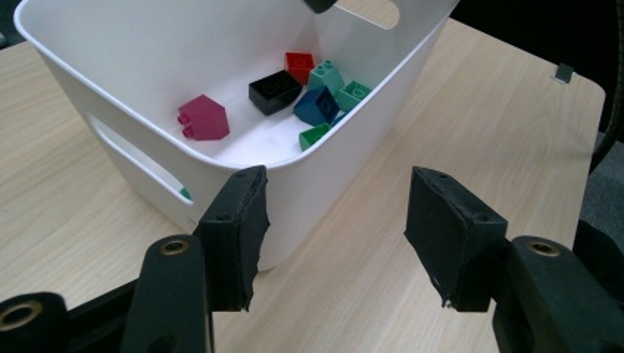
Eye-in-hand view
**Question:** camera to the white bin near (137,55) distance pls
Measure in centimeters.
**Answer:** 24.0 centimeters

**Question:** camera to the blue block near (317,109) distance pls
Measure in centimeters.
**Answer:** 31.9 centimeters

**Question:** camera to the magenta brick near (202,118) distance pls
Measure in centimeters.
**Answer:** 28.7 centimeters

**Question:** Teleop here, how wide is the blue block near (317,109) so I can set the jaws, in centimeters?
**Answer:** 3.8 centimeters

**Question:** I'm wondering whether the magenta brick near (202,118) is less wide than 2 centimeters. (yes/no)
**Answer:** No

